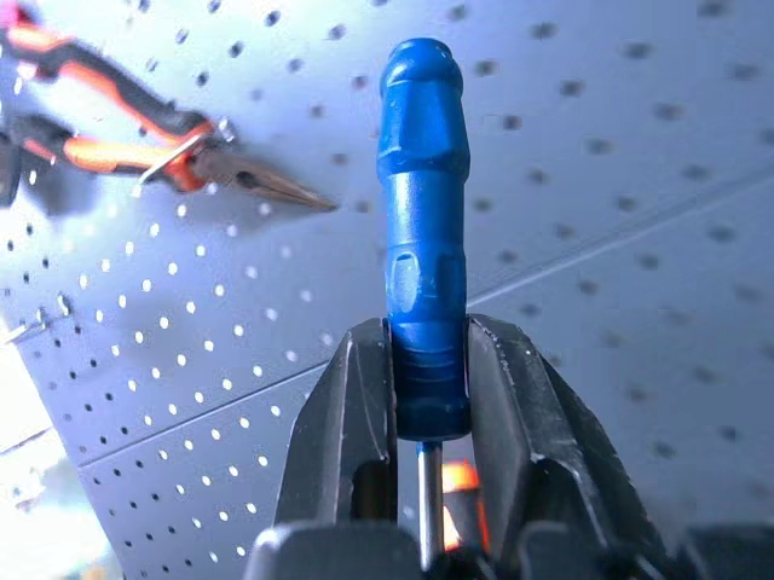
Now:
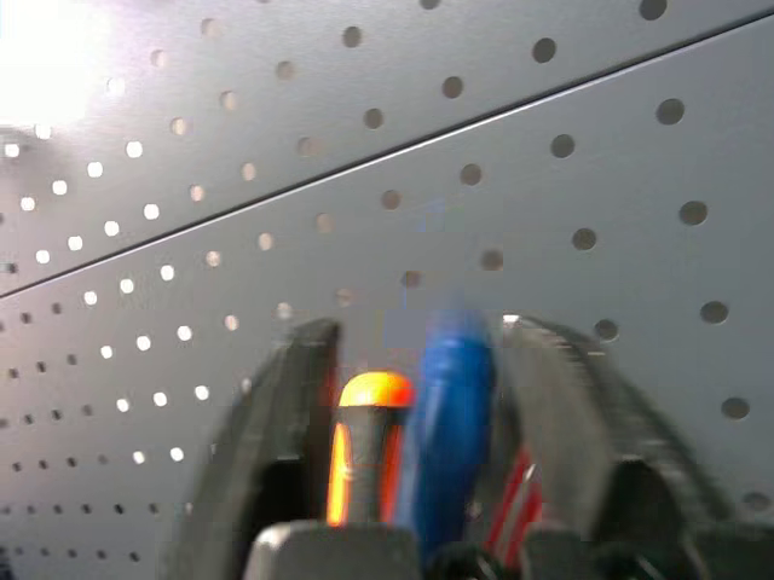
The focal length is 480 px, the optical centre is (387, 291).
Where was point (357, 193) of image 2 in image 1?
hidden
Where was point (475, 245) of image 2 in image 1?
hidden
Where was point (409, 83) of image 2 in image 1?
hidden
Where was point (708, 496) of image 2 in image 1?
on the gripper
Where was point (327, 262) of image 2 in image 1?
hidden
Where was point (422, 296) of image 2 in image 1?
hidden
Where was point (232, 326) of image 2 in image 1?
hidden
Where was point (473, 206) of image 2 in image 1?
hidden
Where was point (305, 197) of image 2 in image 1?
hidden
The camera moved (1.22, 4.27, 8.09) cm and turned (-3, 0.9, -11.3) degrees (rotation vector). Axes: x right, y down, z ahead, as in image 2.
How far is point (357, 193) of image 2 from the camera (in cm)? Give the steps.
Same point in image 1: hidden, so can't triangulate
Depth ≈ 14.5 cm
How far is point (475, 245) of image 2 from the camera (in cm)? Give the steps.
Same point in image 1: hidden, so can't triangulate
Depth ≈ 13.2 cm
